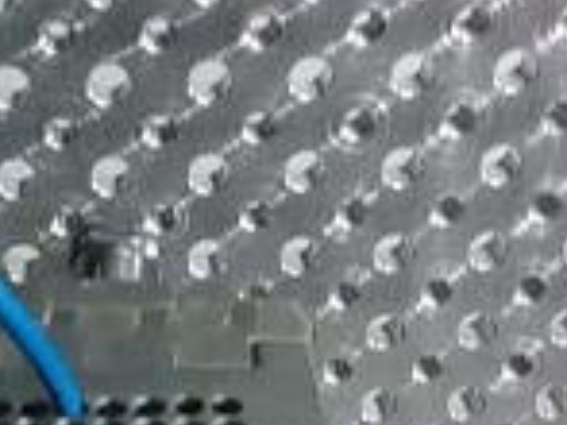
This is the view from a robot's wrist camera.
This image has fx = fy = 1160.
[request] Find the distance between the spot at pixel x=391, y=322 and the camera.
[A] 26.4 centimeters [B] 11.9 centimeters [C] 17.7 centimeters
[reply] [A] 26.4 centimeters
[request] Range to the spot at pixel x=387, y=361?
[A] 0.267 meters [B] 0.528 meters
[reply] [A] 0.267 meters
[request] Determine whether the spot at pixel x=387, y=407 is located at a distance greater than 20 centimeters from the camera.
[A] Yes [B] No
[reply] [A] Yes
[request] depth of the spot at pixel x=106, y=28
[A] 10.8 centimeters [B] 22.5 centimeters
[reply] [B] 22.5 centimeters
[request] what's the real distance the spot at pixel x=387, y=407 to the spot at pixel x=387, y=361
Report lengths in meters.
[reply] 0.013 meters
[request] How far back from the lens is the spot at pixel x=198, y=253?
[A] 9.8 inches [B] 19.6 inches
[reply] [A] 9.8 inches
